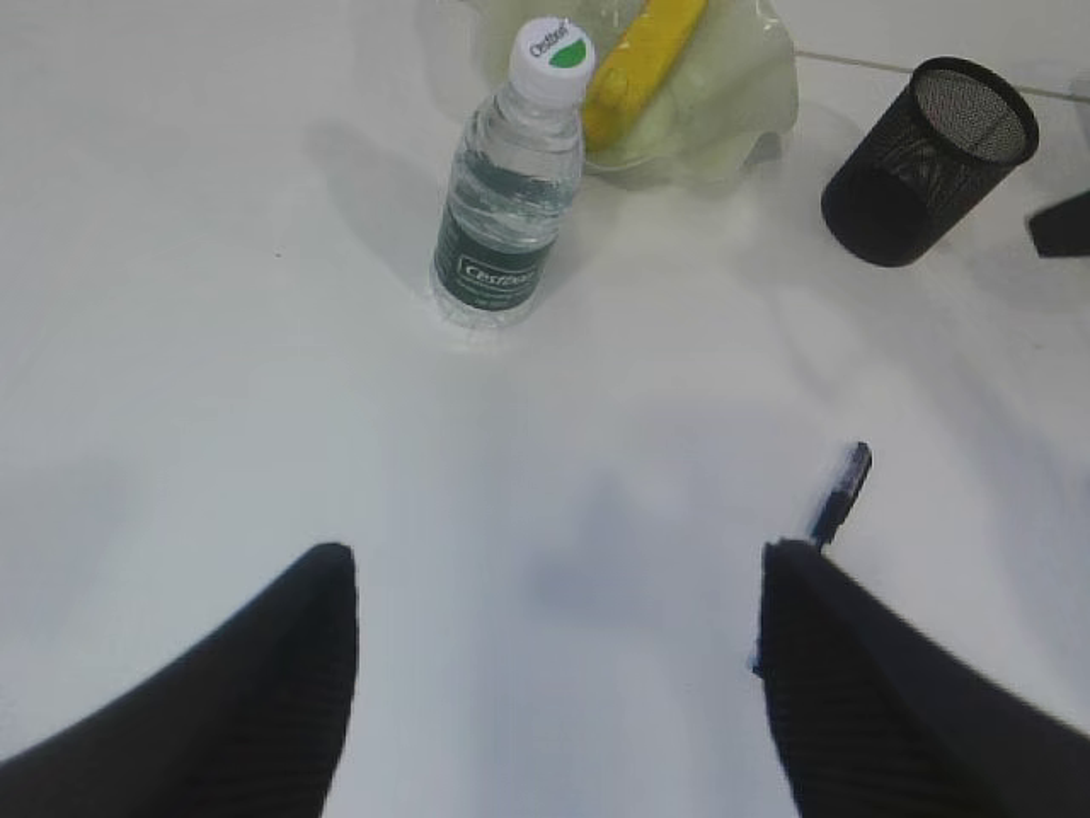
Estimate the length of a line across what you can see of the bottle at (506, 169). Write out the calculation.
True span ≈ 5.5 cm
Edge pixels: (456, 151), (573, 193)
Span in pixels = √((573 − 456)² + (193 − 151)²) = 124 px
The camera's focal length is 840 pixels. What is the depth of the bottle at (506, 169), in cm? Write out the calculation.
Depth = focal length × true span ÷ span in pixels = 840 × 5.5 ÷ 124 = 37.3 cm
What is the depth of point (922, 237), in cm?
52.7
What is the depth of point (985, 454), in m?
0.503
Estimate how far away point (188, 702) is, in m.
0.078
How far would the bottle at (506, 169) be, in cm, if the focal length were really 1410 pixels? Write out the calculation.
Depth = focal length × true span ÷ span in pixels = 1410 × 5.5 ÷ 124 = 62.5 cm
